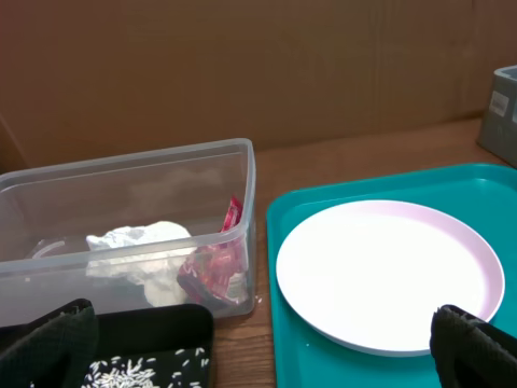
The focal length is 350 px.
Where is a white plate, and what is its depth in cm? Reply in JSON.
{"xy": [383, 259], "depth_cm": 33.2}
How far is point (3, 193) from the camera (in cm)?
40.8
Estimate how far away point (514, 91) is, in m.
0.441
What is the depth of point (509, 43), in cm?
53.7
